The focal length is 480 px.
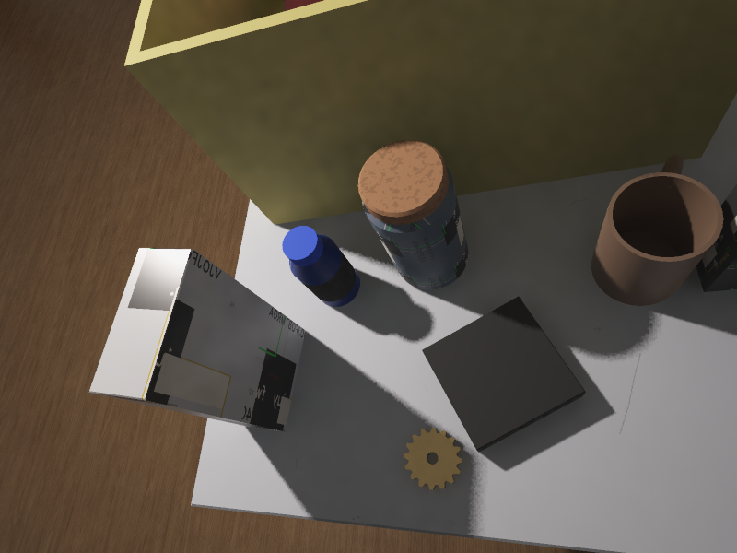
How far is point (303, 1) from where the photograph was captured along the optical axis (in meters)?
0.494

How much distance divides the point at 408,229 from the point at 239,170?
181 millimetres

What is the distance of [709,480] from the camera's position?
0.326 m

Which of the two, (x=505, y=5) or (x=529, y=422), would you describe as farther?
(x=529, y=422)

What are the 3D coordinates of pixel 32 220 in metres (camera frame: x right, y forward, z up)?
(-1.210, 1.742, 0.201)

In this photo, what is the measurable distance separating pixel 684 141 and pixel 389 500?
14.71 inches

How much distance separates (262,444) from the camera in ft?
1.389

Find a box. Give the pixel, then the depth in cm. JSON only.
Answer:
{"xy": [199, 344], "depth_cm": 30.6}

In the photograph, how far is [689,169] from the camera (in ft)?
1.350

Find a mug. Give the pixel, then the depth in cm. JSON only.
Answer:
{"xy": [655, 229], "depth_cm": 38.8}

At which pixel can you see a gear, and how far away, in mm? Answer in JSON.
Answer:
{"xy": [443, 463], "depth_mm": 369}

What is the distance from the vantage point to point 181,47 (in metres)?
0.309

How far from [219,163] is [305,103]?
108 millimetres

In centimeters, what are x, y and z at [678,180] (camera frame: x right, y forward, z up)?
(20.9, 32.6, 6.5)

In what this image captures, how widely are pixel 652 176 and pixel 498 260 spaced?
0.449 feet

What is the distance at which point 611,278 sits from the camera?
365 mm

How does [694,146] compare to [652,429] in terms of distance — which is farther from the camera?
[694,146]

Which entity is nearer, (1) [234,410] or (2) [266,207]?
(1) [234,410]

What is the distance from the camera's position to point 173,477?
3.973ft

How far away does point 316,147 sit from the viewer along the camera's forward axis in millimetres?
397
